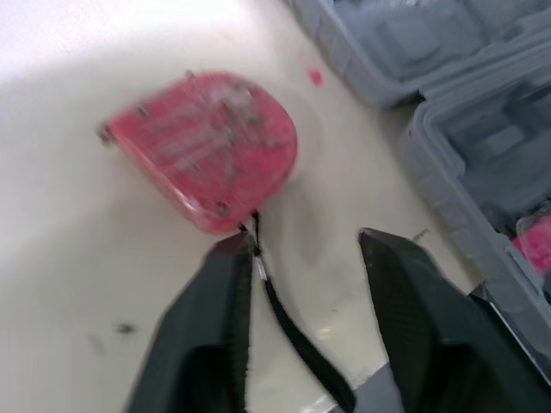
Q: Can you estimate how far the tape measure at (207,148) is from the point at (222,57) in centimeters? Return JSON.
A: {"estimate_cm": 4.7}
Q: depth from camera for the tape measure at (207,148)
I need it in centimeters. Return JSON.
A: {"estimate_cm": 11.8}
Q: How far is the point at (222,57) from me, looking through this camera in centimeters? Return JSON.
A: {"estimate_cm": 14.0}
Q: For this image, determine the depth of the point at (427,156). I need it in centimeters. Return JSON.
A: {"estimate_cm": 13.6}
Q: From the camera, how far is the point at (512,104) in centimeters? Return JSON.
A: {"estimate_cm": 17.4}
